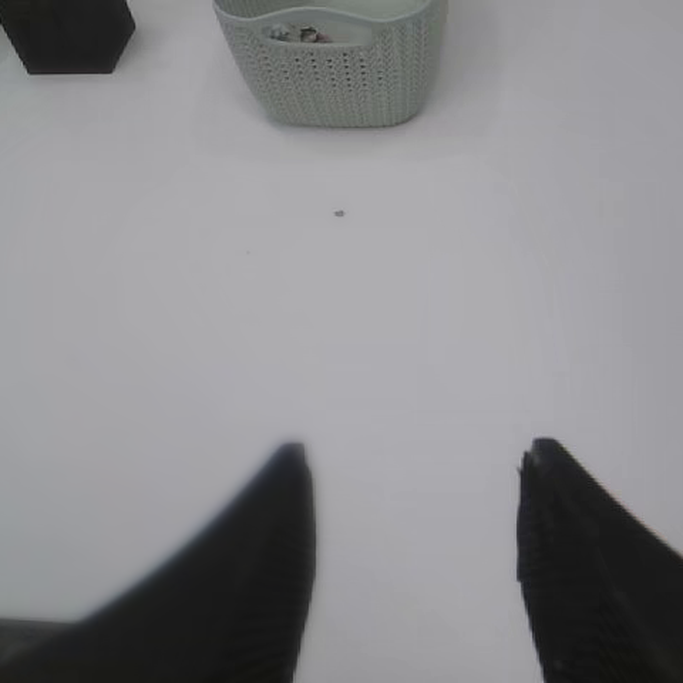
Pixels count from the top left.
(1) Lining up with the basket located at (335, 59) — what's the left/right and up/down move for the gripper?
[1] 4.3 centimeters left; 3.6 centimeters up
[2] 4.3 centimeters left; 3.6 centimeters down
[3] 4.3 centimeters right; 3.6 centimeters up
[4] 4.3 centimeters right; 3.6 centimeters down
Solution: 1
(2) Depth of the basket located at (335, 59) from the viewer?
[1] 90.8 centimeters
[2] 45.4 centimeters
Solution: 2
